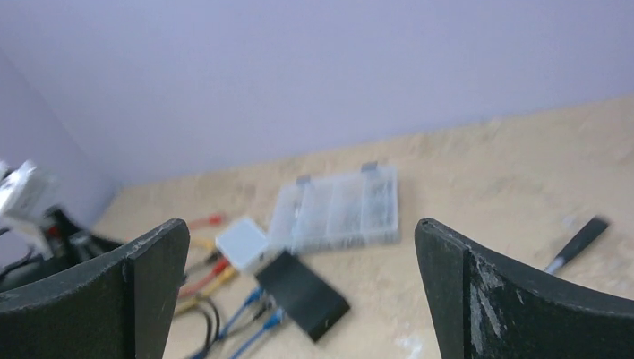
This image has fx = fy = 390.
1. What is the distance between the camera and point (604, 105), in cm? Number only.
62
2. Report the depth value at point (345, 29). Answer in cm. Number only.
64
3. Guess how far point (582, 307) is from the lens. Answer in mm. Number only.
63
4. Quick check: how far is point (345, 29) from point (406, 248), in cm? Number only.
36
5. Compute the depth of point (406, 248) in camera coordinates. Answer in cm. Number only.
54
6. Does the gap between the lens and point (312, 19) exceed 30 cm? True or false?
True
